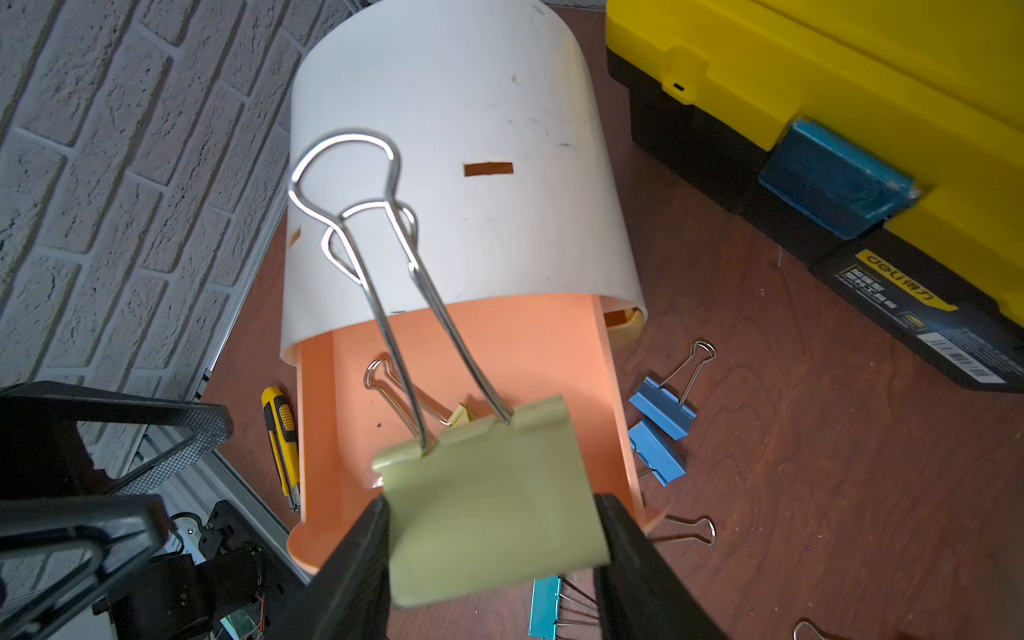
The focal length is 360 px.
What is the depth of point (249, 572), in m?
0.432
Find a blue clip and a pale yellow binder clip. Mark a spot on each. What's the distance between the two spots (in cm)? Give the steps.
Blue clip: pixel (648, 443), depth ≈ 32.3 cm
Pale yellow binder clip: pixel (456, 516), depth ≈ 8.1 cm
Gap across the image ≈ 16.0 cm
Depth gap = 32.3 - 8.1 = 24.2 cm
Distance = sqrt(gap across the image^2 + depth gap^2) = sqrt(16.0^2 + 24.2^2) = 29.0 cm
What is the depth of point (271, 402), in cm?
48.2
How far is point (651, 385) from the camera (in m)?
0.336
